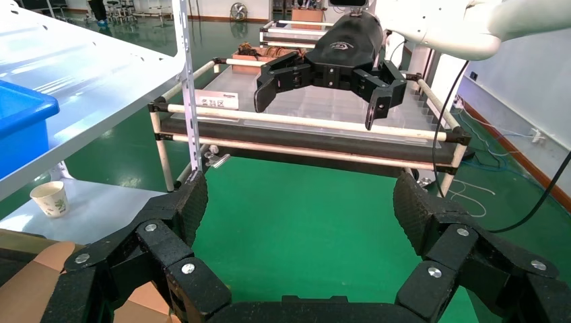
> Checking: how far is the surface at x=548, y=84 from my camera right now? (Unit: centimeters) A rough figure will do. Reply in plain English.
The z-distance from the camera to the surface at x=548, y=84 is 251 cm.
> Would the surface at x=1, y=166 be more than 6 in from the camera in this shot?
yes
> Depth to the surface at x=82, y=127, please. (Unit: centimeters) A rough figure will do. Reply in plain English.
From the lens, the surface at x=82, y=127 is about 42 cm away.
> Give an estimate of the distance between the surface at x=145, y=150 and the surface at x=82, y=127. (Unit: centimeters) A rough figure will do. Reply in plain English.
Between the surface at x=145, y=150 and the surface at x=82, y=127, the distance is 227 cm.
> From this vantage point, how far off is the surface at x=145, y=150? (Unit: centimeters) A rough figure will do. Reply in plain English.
In camera coordinates, the surface at x=145, y=150 has a depth of 251 cm.
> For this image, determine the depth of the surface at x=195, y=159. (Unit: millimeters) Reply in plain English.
The distance from the camera to the surface at x=195, y=159 is 859 mm.
